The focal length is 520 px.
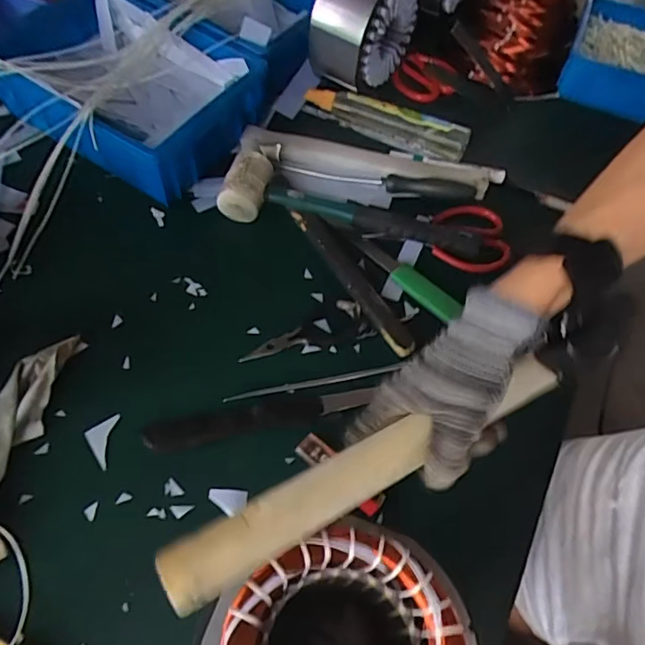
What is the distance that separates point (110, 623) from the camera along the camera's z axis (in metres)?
0.371

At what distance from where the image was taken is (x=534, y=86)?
760 millimetres

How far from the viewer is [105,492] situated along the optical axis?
16.60 inches

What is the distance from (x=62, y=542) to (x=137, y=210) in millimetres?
355

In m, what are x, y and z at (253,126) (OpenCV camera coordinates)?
(-0.084, -0.236, 0.643)

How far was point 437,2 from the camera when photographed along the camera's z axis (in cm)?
77.1

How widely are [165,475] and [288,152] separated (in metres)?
0.402

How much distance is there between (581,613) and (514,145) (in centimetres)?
58.1

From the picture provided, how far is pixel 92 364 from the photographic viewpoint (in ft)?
1.587

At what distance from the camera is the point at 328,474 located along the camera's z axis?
0.957 feet

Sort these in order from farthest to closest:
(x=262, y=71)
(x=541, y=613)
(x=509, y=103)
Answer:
1. (x=509, y=103)
2. (x=262, y=71)
3. (x=541, y=613)

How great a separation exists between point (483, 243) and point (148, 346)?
0.367 meters

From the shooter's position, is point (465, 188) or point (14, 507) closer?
point (14, 507)

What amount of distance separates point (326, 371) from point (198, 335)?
13.0cm

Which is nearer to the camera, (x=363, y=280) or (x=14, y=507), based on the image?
(x=14, y=507)

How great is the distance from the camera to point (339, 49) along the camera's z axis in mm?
629

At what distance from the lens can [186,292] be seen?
537mm

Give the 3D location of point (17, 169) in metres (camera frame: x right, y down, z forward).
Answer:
(-0.347, -0.172, 0.595)

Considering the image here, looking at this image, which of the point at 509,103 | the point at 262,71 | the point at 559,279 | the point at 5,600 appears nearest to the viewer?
the point at 559,279

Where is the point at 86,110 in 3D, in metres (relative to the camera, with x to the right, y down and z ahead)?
(-0.242, -0.217, 0.542)

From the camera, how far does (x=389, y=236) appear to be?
1.895ft

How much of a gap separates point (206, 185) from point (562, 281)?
42.8 centimetres

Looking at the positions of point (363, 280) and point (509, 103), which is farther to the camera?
point (509, 103)
